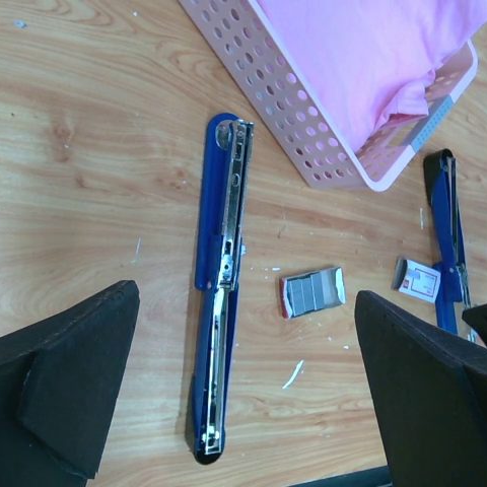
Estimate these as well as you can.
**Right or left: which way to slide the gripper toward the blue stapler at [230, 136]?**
left

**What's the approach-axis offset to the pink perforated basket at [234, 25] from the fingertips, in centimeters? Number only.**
23.5

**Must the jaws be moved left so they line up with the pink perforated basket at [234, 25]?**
yes

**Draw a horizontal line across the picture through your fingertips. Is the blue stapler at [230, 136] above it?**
yes

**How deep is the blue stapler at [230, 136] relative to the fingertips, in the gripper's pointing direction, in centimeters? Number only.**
19.8

